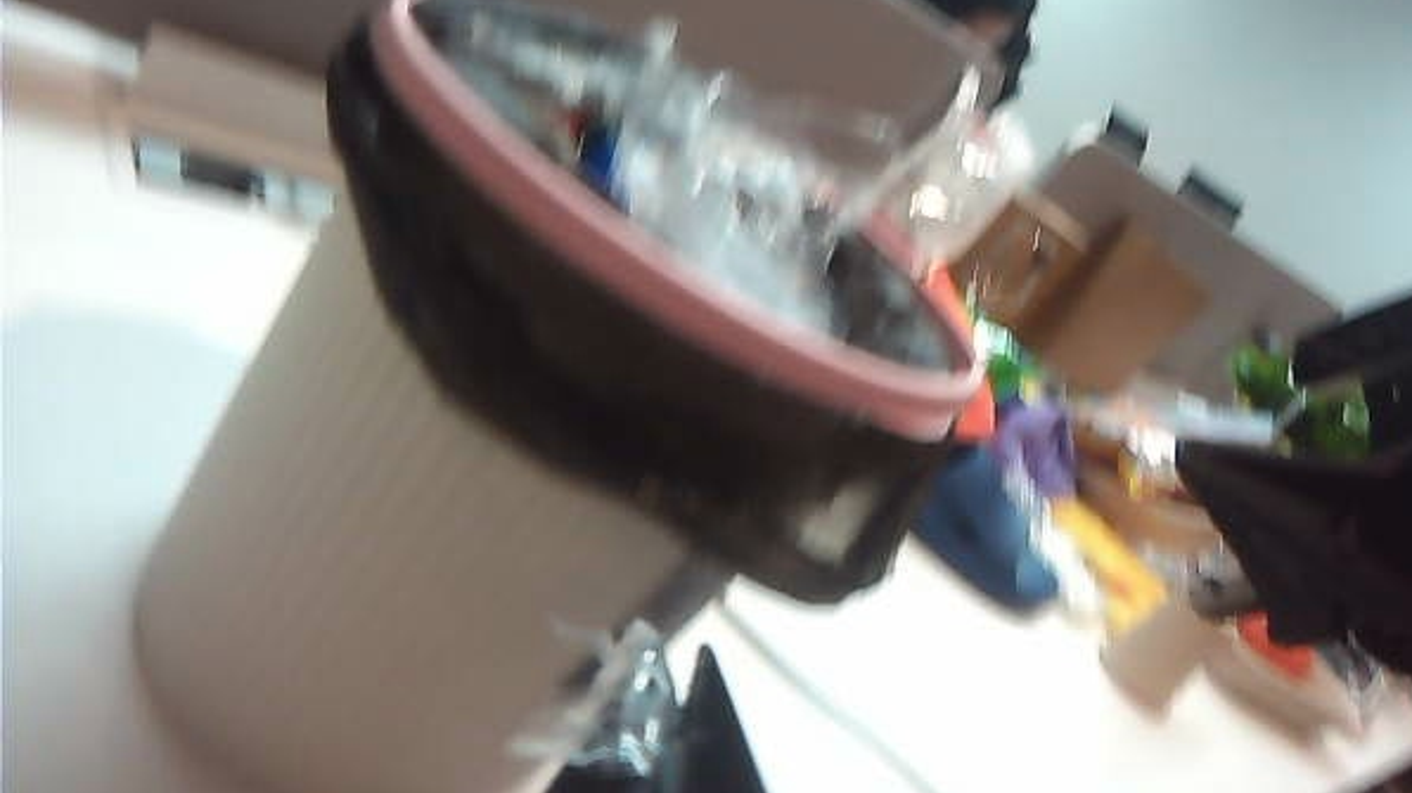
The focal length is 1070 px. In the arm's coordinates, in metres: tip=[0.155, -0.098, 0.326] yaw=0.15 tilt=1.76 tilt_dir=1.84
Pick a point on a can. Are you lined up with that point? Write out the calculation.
Can: pixel (358, 491)
Where the gripper would land if lowered vertically: below the picture
Gap right in the picture ≈ -0.050 m
Gap up in the picture ≈ 0.222 m
Picture right, in the arm's axes = (cos(yaw), sin(yaw)) = (cos(0.15), sin(0.15)) = (0.989, 0.149)
Picture up, in the arm's axes = (-sin(yaw), cos(yaw)) = (-0.149, 0.989)
Move = gap right × picture right + gap up × picture up = -0.050 × (0.989, 0.149) + 0.222 × (-0.149, 0.989) = (-0.083, 0.212) m
Target = tip + move = (0.155, -0.098) + (-0.083, 0.212) = (0.072, 0.114) m
Distance to move = √((-0.083)² + 0.212²) = 0.228 m
Lined up (within 0.02 m)? 0.228 ≥ 0.02, so no
